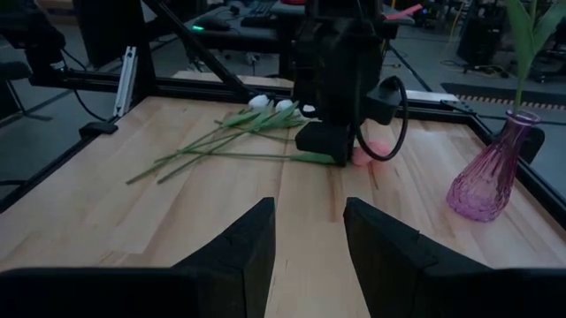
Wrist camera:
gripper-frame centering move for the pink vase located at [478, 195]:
Right 0.241 metres, down 0.119 metres.
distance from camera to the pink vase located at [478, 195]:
0.373 metres.
